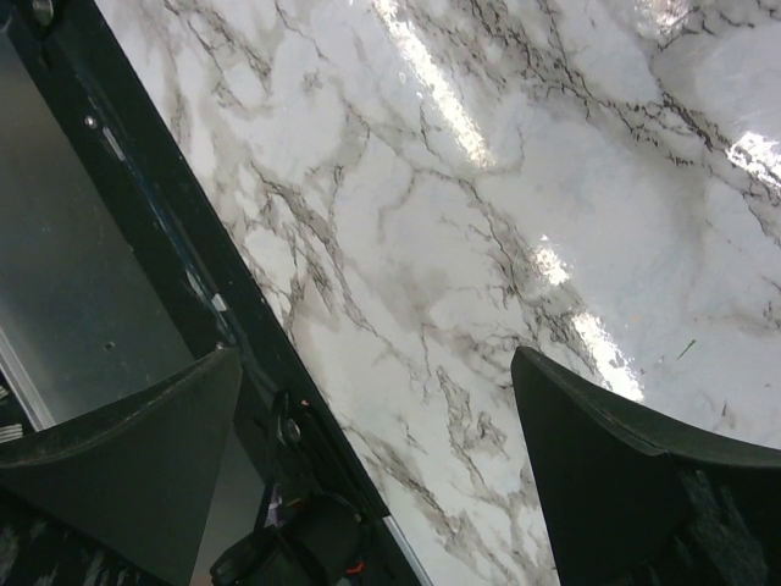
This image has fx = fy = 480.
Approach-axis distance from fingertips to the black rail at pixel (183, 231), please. 9.3 inches
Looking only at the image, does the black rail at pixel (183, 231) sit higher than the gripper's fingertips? yes
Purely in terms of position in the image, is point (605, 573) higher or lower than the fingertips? lower
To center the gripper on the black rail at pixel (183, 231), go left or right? left
